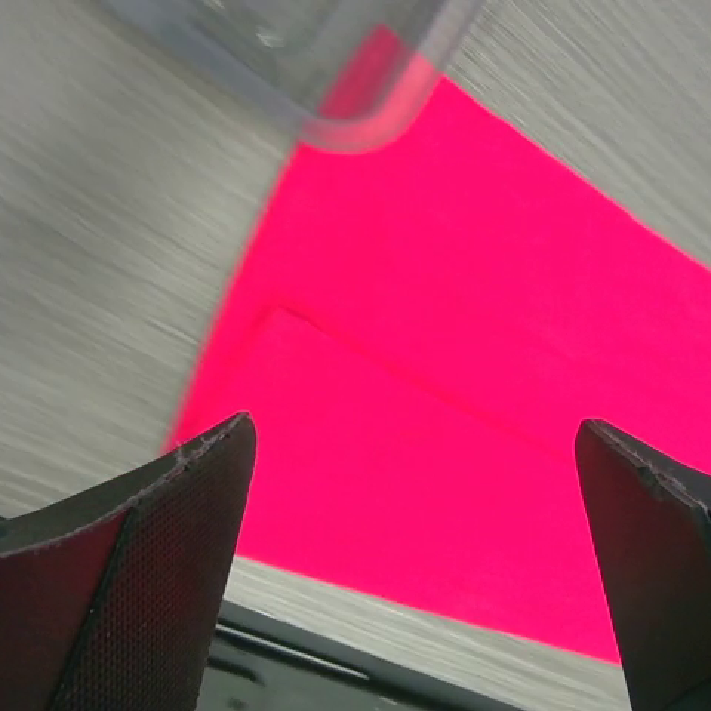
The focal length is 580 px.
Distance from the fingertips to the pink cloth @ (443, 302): 8.9 in.
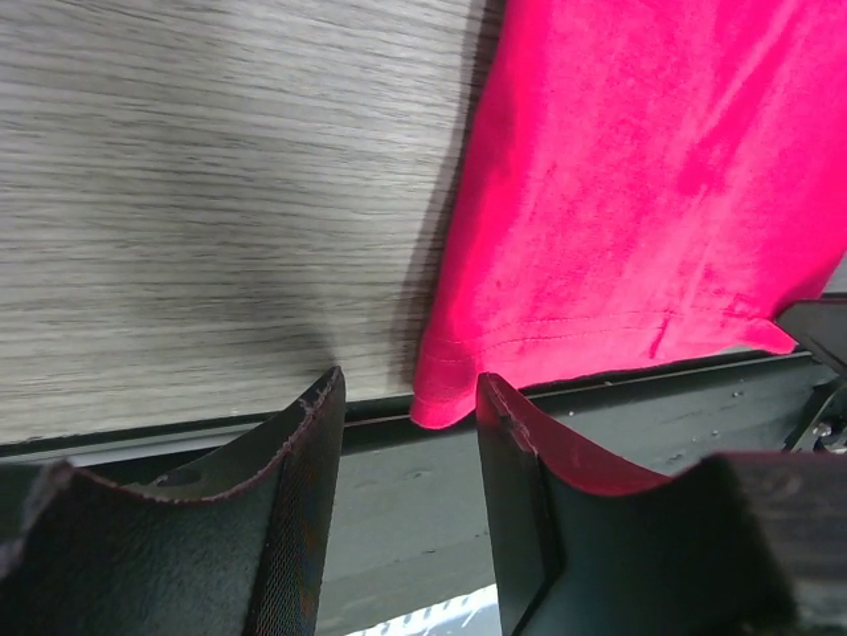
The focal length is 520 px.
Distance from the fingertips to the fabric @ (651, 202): 3.7 in.
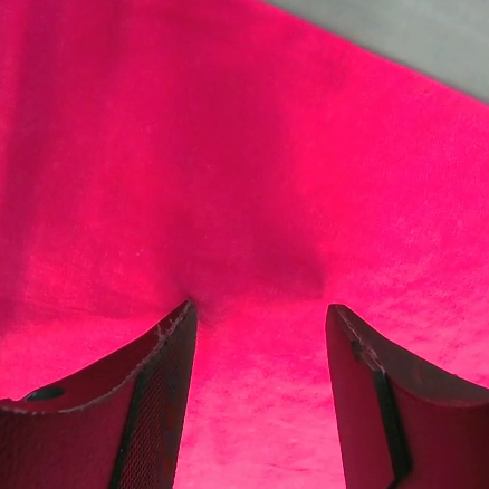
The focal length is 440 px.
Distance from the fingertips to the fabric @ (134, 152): 2.6 in.
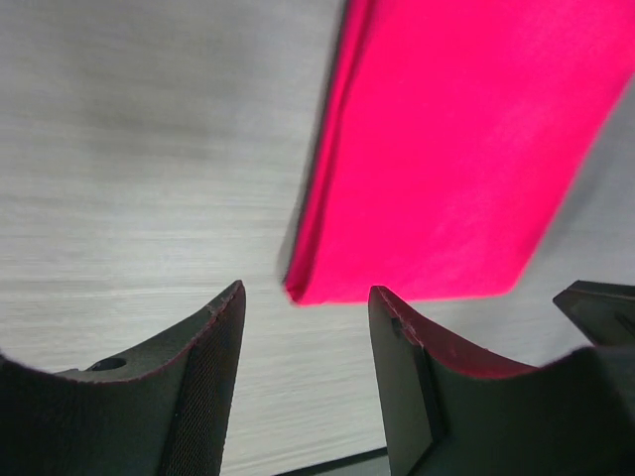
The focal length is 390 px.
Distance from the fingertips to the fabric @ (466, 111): 6.3 in.
